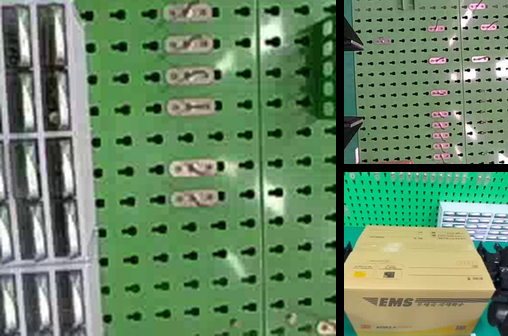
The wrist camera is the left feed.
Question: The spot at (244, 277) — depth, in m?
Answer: 0.749

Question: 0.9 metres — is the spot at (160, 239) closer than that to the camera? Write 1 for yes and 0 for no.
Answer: 1

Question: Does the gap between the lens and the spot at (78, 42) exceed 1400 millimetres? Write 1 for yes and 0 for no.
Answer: 0

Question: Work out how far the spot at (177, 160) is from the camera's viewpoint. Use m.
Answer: 0.704

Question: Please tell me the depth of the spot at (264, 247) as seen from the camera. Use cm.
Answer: 74.1

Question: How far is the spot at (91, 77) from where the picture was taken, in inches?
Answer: 27.0

